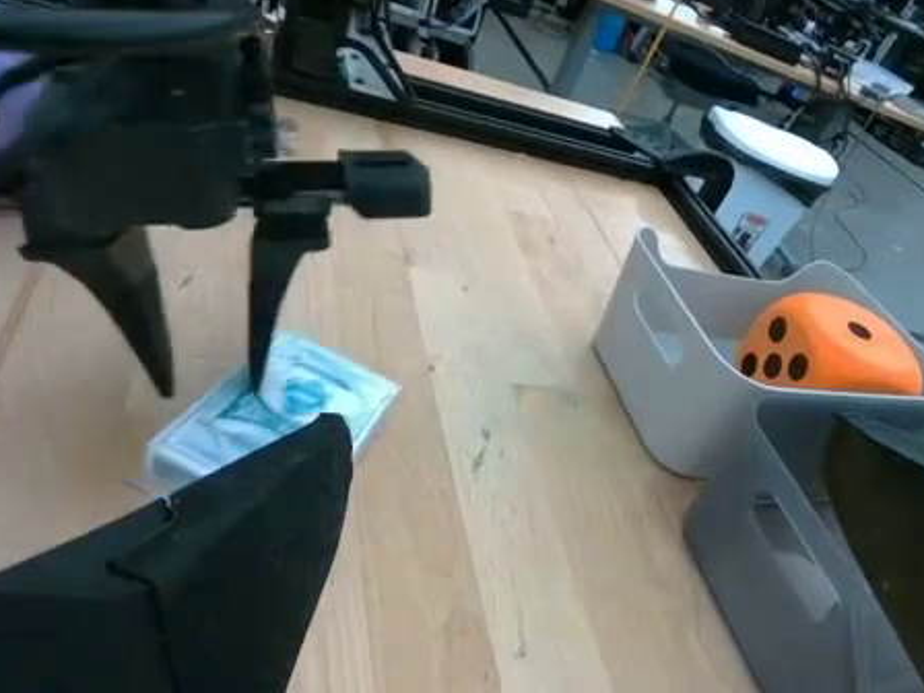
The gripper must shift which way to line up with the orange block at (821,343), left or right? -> Right.
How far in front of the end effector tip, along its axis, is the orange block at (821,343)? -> 26 centimeters.
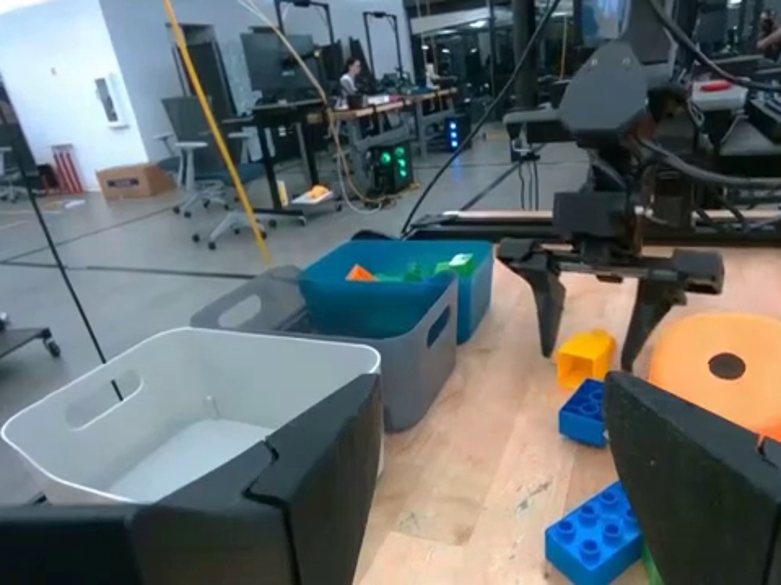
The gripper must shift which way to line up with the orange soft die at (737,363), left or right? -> Right.
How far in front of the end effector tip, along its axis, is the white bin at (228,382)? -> 26 centimeters.
